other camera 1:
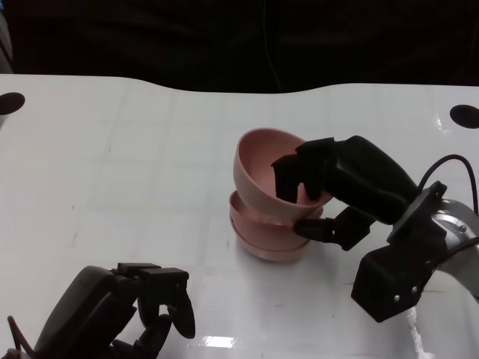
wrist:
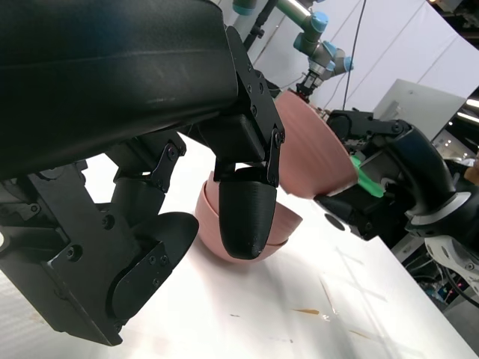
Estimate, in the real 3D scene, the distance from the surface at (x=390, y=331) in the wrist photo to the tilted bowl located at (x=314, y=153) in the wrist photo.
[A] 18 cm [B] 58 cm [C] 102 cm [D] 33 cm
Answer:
D
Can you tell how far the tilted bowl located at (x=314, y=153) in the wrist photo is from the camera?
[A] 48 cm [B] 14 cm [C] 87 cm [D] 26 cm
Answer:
D
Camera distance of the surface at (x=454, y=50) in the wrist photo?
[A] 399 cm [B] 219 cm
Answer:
B
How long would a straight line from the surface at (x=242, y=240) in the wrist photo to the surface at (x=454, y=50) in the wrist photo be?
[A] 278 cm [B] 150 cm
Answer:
A
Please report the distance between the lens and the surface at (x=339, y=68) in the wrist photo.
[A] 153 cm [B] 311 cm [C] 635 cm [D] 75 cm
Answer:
A
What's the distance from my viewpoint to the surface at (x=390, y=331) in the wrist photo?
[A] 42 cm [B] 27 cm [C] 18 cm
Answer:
A
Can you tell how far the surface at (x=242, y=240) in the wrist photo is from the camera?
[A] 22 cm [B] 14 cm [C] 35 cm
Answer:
B
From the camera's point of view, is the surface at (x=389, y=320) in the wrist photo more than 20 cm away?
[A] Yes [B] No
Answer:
A
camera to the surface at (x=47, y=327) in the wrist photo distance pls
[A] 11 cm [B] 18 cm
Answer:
B
